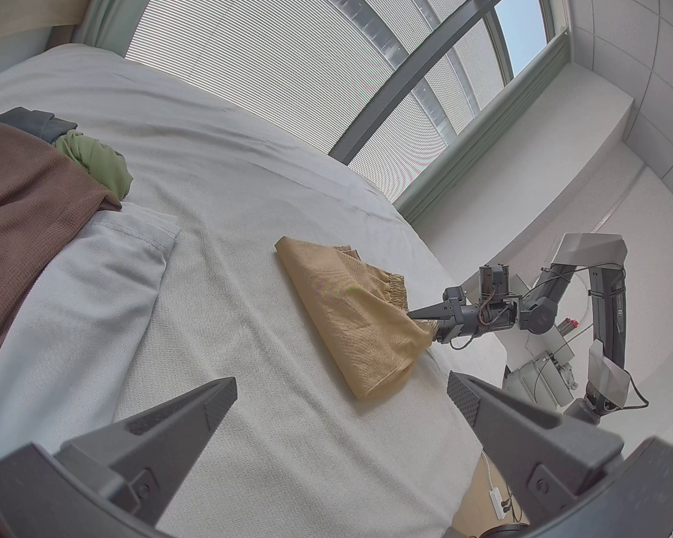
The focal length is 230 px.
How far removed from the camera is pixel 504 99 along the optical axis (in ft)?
4.272

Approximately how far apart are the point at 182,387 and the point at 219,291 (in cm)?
11.3

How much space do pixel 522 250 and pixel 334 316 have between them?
265.5 centimetres

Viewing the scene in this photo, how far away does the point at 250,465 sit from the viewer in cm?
13.8

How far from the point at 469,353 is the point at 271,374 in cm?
61.6

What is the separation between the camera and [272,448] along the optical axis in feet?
0.524

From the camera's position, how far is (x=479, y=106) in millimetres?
1464

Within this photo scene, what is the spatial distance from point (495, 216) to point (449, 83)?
1.157 m

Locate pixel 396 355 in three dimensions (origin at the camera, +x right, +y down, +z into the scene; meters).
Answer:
(0.084, 0.121, 0.296)

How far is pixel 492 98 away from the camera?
1.435 meters

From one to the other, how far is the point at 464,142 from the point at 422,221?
830 millimetres

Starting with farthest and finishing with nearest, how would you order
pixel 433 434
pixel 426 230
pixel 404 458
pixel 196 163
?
pixel 426 230 → pixel 196 163 → pixel 433 434 → pixel 404 458

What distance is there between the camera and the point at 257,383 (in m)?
0.198

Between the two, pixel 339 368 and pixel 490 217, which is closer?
pixel 339 368

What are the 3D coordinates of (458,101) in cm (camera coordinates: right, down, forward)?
(95.2, -130.5, 136.8)

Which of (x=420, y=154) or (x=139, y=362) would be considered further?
(x=420, y=154)

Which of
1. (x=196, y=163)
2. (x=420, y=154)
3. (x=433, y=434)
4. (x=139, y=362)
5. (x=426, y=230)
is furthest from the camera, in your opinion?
(x=426, y=230)

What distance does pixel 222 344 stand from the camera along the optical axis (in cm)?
20.0

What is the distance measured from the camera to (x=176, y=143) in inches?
13.45

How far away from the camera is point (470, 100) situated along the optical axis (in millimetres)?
1391

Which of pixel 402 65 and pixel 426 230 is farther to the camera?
pixel 426 230

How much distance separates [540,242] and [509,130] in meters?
1.219

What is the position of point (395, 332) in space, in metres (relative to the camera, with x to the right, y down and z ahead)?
(0.086, 0.092, 0.314)
